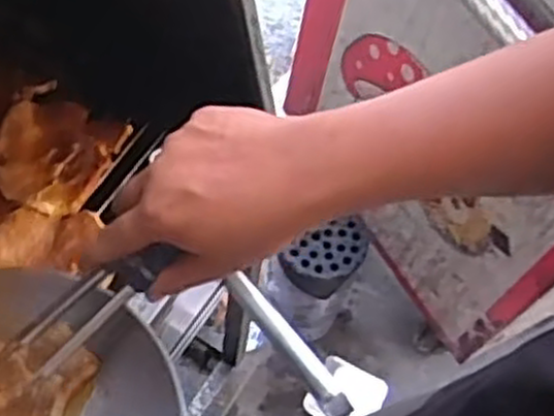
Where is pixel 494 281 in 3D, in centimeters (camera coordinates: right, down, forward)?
(31.0, 11.0, 122.4)

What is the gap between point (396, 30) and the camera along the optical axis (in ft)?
3.809

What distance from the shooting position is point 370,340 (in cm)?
173.2

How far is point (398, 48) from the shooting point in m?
1.174

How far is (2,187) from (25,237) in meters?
0.068

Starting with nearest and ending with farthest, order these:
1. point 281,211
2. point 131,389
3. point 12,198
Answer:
point 281,211 < point 131,389 < point 12,198

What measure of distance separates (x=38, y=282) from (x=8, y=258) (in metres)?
0.156

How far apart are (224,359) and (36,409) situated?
0.900 m

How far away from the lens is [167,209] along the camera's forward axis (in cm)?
46.2

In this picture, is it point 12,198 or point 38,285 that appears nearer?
point 38,285

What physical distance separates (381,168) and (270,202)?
6.2 cm

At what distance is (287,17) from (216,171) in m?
1.805

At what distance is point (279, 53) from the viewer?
2.148m

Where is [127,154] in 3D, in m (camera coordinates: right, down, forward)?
(-0.152, -0.054, 0.801)

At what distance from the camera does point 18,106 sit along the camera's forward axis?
2.562 ft

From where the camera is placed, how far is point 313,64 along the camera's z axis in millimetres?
1440

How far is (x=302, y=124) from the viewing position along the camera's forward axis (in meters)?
0.472

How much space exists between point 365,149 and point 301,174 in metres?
0.038

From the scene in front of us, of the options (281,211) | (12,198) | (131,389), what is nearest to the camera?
(281,211)

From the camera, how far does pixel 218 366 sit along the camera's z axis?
56.09 inches

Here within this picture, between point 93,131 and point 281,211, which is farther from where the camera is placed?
point 93,131

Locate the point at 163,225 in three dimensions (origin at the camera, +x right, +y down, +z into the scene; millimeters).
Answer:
(-67, 10, 466)
